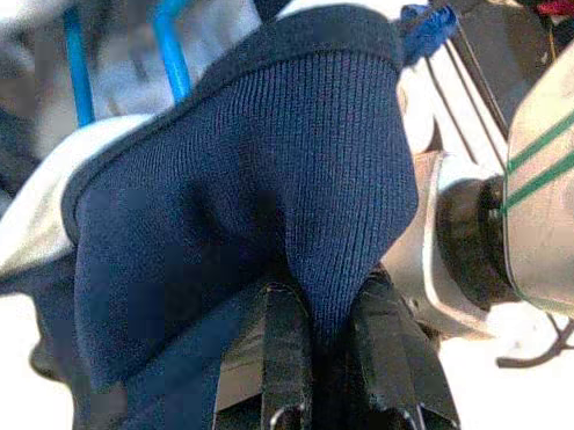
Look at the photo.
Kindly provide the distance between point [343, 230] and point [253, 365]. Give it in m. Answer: 0.025 m.
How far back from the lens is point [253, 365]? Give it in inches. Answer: 2.7 in.
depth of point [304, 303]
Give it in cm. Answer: 7.9 cm.
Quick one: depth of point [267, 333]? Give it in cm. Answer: 7.2 cm.
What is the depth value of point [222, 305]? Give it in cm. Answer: 10.7 cm.
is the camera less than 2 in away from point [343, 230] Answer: No.
